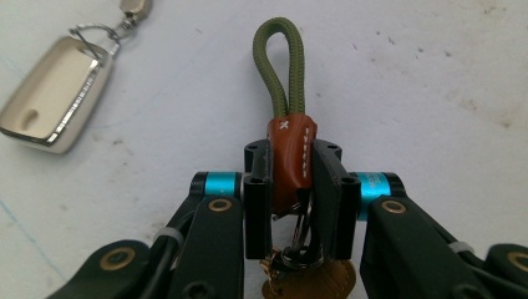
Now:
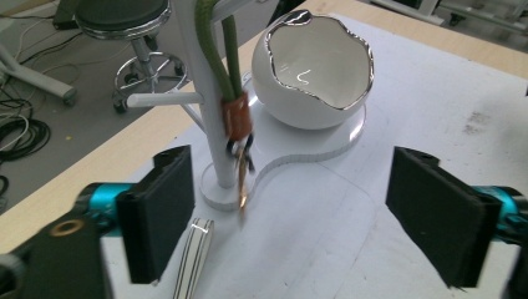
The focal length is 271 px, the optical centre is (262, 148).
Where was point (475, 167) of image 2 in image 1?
out of view
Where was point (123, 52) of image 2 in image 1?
out of view
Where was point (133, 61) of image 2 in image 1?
out of view
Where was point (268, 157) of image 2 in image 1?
out of view
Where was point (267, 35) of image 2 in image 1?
out of view
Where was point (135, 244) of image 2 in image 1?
on the gripper
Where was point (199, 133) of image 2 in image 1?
out of view
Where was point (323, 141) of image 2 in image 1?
out of view
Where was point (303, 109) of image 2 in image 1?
out of view
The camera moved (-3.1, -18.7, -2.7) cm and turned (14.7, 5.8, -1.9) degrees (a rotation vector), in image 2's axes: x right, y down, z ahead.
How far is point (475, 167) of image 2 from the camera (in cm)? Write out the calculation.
In image 1: out of view, so can't triangulate
Depth by eye ~ 30.9 cm
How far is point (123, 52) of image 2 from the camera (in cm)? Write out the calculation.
In image 1: out of view, so can't triangulate
Depth by eye ~ 153.1 cm
